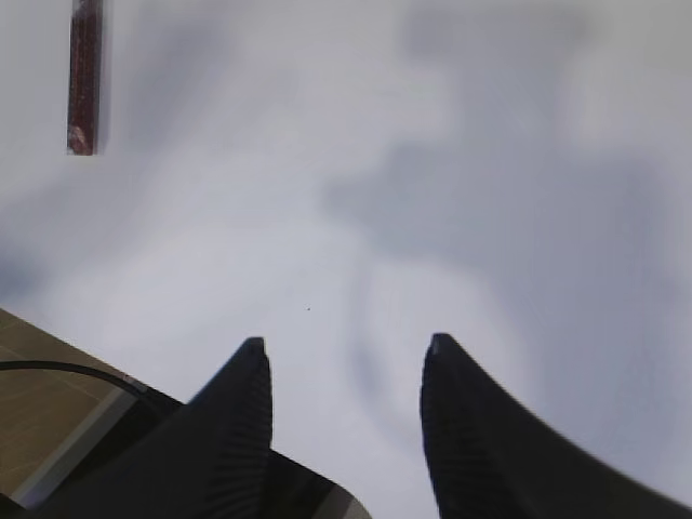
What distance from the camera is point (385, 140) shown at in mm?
300

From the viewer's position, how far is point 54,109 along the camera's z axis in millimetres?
338

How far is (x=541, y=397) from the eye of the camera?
0.28 meters

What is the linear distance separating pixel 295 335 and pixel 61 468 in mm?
480

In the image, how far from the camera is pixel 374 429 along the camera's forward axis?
29.5 centimetres

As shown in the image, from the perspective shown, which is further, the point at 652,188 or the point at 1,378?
the point at 1,378

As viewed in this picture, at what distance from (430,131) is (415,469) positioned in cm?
18.6

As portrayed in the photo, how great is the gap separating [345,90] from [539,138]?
4.34 inches

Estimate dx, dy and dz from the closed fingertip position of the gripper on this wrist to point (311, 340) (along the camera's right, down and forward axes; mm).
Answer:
(-20, 32, 182)

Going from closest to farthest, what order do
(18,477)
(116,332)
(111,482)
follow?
(111,482), (116,332), (18,477)

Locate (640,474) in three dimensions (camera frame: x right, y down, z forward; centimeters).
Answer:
(14.8, 11.9, 27.1)

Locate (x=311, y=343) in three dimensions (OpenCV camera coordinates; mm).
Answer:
(-21, 59, 303)

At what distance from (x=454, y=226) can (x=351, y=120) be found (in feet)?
0.28

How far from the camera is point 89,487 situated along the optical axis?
0.07m

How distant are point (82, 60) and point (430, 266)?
241mm

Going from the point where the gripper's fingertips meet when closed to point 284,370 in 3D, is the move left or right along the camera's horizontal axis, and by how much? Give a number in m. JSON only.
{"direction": "left", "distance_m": 0.035}

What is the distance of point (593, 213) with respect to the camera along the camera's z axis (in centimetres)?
28.0

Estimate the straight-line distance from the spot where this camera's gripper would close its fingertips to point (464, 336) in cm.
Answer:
18.1

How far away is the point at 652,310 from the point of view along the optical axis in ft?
0.90

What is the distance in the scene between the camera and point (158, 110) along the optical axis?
1.067ft

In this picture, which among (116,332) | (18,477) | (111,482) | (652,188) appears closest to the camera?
(111,482)

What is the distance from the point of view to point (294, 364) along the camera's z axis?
0.30 metres

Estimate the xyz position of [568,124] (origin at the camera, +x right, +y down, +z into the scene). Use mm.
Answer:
(117, -61, 284)

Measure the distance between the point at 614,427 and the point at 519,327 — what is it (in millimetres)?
68

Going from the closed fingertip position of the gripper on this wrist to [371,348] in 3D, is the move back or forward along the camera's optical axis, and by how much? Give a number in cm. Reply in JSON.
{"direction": "forward", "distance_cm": 17.6}

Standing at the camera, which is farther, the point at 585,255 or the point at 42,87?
the point at 42,87

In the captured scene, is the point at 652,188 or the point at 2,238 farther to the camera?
the point at 2,238
